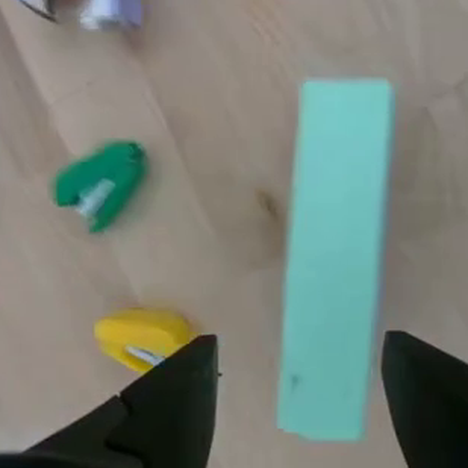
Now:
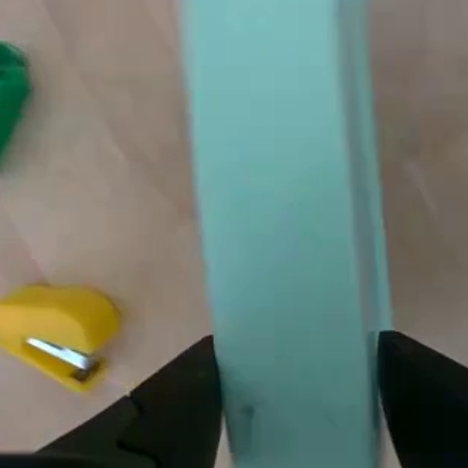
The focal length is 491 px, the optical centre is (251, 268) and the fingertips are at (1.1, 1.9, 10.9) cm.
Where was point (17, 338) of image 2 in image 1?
[119, 346]
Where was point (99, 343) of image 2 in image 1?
[175, 349]
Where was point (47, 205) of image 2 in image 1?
[148, 252]
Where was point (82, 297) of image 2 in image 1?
[170, 317]
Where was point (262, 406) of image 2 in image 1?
[302, 378]
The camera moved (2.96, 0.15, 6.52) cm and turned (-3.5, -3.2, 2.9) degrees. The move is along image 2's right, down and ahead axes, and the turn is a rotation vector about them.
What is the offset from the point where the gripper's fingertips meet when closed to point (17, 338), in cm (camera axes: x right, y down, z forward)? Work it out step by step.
Match in image 1: (119, 346)
Lens distortion: small
Corrected for the turn = (119, 346) rotated by (3.5, 3.2, -2.9) degrees = (152, 320)
Disparity in x = 152 − 17 = 135 px
Pixels from centre = 152 − 251 = -99 px
Depth = (focal length × move right − pixels from centre × move ahead) ÷ disparity = (491 × 2.96 − (-99) × 6.52) ÷ 135 = (1453.36 − (-645.48)) ÷ 135 = 2098.84 ÷ 135 = 15.5 cm
Right of the camera = (x − centre x) × depth ÷ focal length = (17 − 251) × 15.5 ÷ 491 = -7.4 cm
Down from the camera = (y − centre y) × depth ÷ focal length = (338 − 268) × 15.5 ÷ 491 = 2.2 cm
From the fingertips = (right, down, depth) − fingertips = (-7.4, 2.2, 15.5) − (1.1, 1.9, 10.9) = (-8.5, 0.3, 4.6) cm
Is that point where the fingertips would close? no
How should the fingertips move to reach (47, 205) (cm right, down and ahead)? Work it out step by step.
Match in image 1: (148, 252)
Lens distortion: small
Corrected for the turn = (148, 252) rotated by (3.5, 3.2, -2.9) degrees = (175, 227)
Disparity in x = 175 − 47 = 128 px
Pixels from centre = 175 − 251 = -76 px
Depth = (focal length × move right − pixels from centre × move ahead) ÷ disparity = (491 × 2.96 − (-76) × 6.52) ÷ 128 = (1453.36 − (-495.52)) ÷ 128 = 1948.88 ÷ 128 = 15.2 cm
Right of the camera = (x − centre x) × depth ÷ focal length = (47 − 251) × 15.2 ÷ 491 = -6.3 cm
Down from the camera = (y − centre y) × depth ÷ focal length = (205 − 268) × 15.2 ÷ 491 = -2.0 cm
From the fingertips = (right, down, depth) − fingertips = (-6.3, -2.0, 15.2) − (1.1, 1.9, 10.9) = (-7.4, -3.9, 4.3) cm
Is that point where the fingertips would close? no
